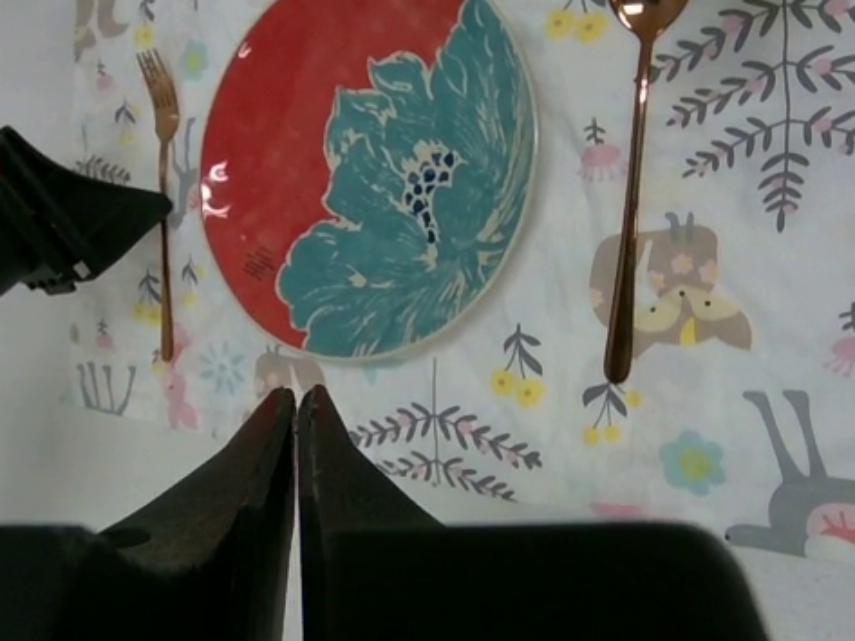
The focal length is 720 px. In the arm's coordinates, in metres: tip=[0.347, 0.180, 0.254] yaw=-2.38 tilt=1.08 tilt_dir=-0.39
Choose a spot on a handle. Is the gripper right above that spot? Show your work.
Handle: pixel (619, 349)
Going straight down, the gripper lands at: (608, 371)
Offset right in the image ≈ 0.005 m
Offset up in the image ≈ 0.010 m
Image right, in the arm's axes = (cos(yaw), sin(yaw)) = (cos(-2.38), sin(-2.38)) = (-0.724, -0.690)
Image up, in the arm's axes = (-sin(yaw), cos(yaw)) = (0.690, -0.724)
Move = offset right * image right + offset up * image up = 0.005 * (-0.724, -0.690) + 0.010 * (0.690, -0.724) = (0.003, -0.011) m
Target = tip + move = (0.347, 0.180) + (0.003, -0.011) = (0.350, 0.169) m
Length of the move = sqrt(0.003^2 + (-0.011)^2) = 0.011 m
Lined up (within 0.02 m)? 0.011 < 0.02, so yes
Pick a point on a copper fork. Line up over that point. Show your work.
Copper fork: pixel (161, 87)
Going straight down, the gripper lands at: (608, 371)
Offset right in the image ≈ -0.286 m
Offset up in the image ≈ 0.194 m
Image right, in the arm's axes = (cos(yaw), sin(yaw)) = (cos(-2.38), sin(-2.38)) = (-0.724, -0.690)
Image up, in the arm's axes = (-sin(yaw), cos(yaw)) = (0.690, -0.724)
Move = offset right * image right + offset up * image up = -0.286 * (-0.724, -0.690) + 0.194 * (0.690, -0.724) = (0.341, 0.057) m
Target = tip + move = (0.347, 0.180) + (0.341, 0.057) = (0.688, 0.237) m
Length of the move = sqrt(0.341^2 + 0.057^2) = 0.346 m
Lined up already (within 0.02 m)? 0.346 >= 0.02, so no
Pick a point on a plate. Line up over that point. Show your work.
Plate: pixel (369, 139)
Going straight down, the gripper lands at: (608, 371)
Offset right in the image ≈ -0.117 m
Offset up in the image ≈ 0.125 m
Image right, in the arm's axes = (cos(yaw), sin(yaw)) = (cos(-2.38), sin(-2.38)) = (-0.724, -0.690)
Image up, in the arm's axes = (-sin(yaw), cos(yaw)) = (0.690, -0.724)
Move = offset right * image right + offset up * image up = -0.117 * (-0.724, -0.690) + 0.125 * (0.690, -0.724) = (0.171, -0.010) m
Target = tip + move = (0.347, 0.180) + (0.171, -0.010) = (0.518, 0.170) m
Length of the move = sqrt(0.171^2 + (-0.010)^2) = 0.171 m
Lined up already (within 0.02 m)? 0.171 >= 0.02, so no
